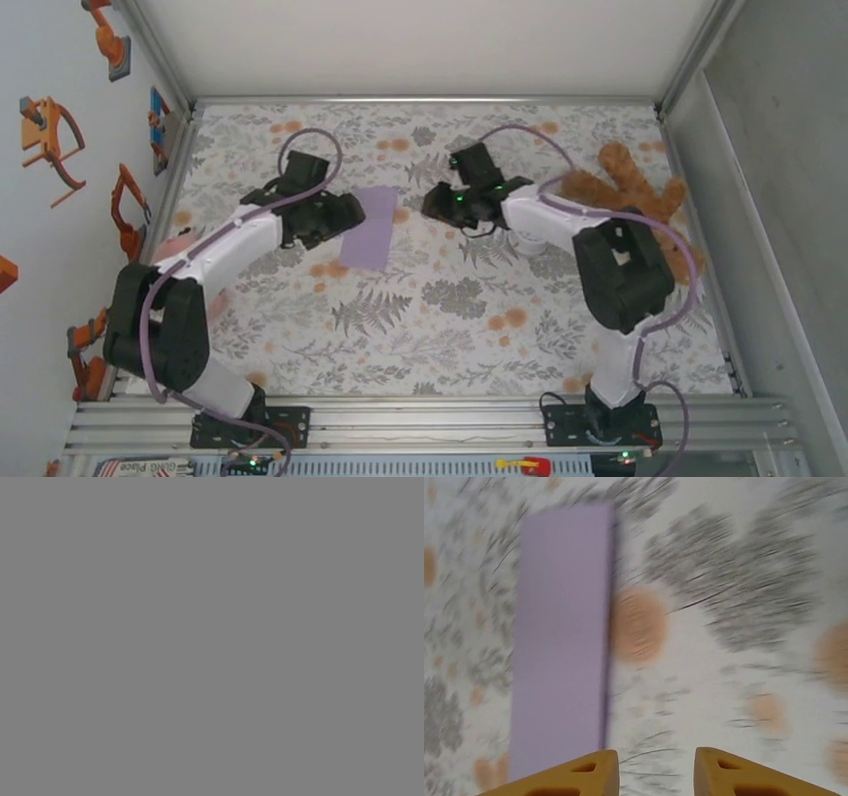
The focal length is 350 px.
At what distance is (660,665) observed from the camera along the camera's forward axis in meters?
0.176

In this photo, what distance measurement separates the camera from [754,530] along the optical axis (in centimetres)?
14.3

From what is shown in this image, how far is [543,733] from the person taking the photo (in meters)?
0.239

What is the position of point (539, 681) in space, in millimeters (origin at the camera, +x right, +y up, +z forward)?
(-66, -31, 240)

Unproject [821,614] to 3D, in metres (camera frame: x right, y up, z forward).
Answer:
(0.071, 0.009, 0.128)

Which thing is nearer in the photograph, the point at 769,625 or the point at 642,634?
the point at 769,625

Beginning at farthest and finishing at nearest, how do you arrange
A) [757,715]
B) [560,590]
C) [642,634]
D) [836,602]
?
1. [560,590]
2. [642,634]
3. [757,715]
4. [836,602]

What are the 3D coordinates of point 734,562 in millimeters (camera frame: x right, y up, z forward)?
(43, 32, 149)

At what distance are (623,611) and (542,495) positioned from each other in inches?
4.07

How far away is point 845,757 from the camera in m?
0.125

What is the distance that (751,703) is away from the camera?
14.7 cm

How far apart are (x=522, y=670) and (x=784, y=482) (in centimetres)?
20.2

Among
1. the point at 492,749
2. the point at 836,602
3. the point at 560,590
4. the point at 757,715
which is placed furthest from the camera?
the point at 492,749

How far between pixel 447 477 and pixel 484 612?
130 mm

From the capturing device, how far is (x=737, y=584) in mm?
149

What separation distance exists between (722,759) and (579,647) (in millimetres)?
143

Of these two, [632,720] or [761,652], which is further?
[632,720]

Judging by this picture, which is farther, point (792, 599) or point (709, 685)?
point (709, 685)

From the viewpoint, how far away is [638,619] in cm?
18.4

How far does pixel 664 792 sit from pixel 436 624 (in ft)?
0.904

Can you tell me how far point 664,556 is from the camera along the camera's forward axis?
0.172 meters

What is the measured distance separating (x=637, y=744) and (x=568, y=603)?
9.5 centimetres

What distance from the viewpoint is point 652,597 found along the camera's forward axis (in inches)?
6.99
